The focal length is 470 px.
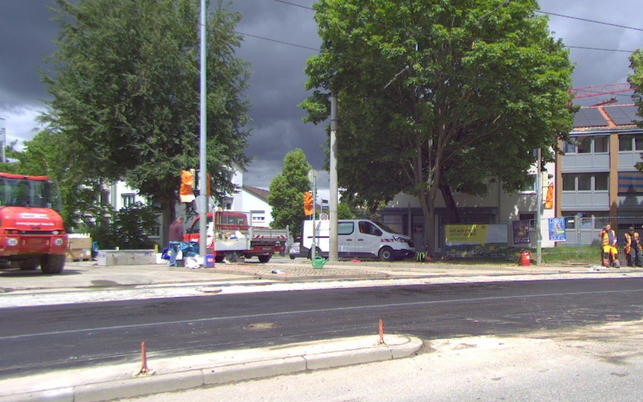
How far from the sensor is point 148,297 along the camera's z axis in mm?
9135

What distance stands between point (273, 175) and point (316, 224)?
30668 mm

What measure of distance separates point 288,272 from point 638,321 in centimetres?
835

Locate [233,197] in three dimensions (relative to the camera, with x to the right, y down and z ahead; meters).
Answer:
(-9.28, -0.34, 51.12)

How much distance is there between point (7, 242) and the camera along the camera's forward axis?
41.0ft

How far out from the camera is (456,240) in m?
25.2

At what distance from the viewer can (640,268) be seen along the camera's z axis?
14533mm

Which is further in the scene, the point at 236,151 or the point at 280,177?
the point at 280,177

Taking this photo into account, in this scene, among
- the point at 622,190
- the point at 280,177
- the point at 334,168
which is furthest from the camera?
the point at 280,177

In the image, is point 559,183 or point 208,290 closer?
point 208,290

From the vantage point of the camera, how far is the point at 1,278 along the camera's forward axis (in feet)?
39.4

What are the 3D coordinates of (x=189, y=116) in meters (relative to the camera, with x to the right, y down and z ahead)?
(-11.18, -6.91, 41.79)

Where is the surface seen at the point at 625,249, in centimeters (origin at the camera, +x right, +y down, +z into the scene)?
(1148, 175, 1647)

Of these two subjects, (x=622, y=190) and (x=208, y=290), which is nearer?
(x=208, y=290)

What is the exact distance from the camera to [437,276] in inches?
499

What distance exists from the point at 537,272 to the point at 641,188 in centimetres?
2249

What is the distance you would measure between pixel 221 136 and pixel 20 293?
29556mm

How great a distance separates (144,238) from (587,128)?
115ft

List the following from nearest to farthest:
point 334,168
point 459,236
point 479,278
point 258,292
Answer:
point 258,292, point 479,278, point 334,168, point 459,236

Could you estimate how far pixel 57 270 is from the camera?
14.2 m

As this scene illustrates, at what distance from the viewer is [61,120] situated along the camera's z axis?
105ft

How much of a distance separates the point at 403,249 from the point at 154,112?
20738mm

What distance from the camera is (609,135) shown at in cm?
3070
